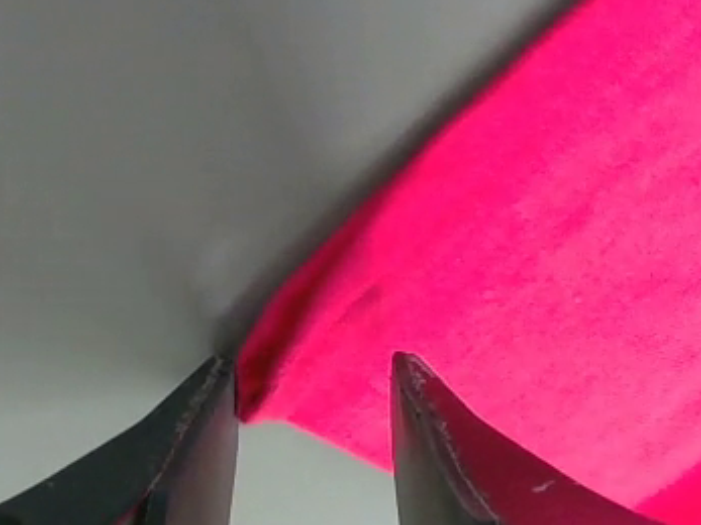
Is the spot at pixel (526, 293) or the spot at pixel (269, 154) the nearer one? Reply in plain English.

Going with the spot at pixel (269, 154).

In this image, which is closer: the spot at pixel (429, 421) or the spot at pixel (344, 255)? Reply in plain English.

The spot at pixel (429, 421), by the look of it.

Looking at this photo, what's the depth of the spot at pixel (213, 269)? Reply in plain English.

I'd say 0.138 m.

What distance separates the spot at pixel (582, 93) from the camera? Reply in plain English.

It's roughly 0.149 m from the lens.

What's the range from the camera to the spot at pixel (39, 134)? Reply in plain English.

Depth: 0.112 m.

